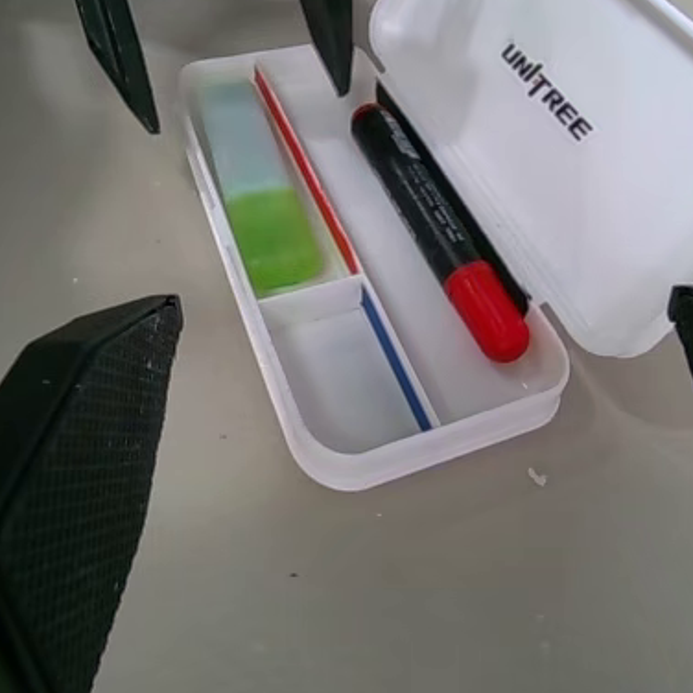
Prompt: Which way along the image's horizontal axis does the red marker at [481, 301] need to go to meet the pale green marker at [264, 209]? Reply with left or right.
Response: left

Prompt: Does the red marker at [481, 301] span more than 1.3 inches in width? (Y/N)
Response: N

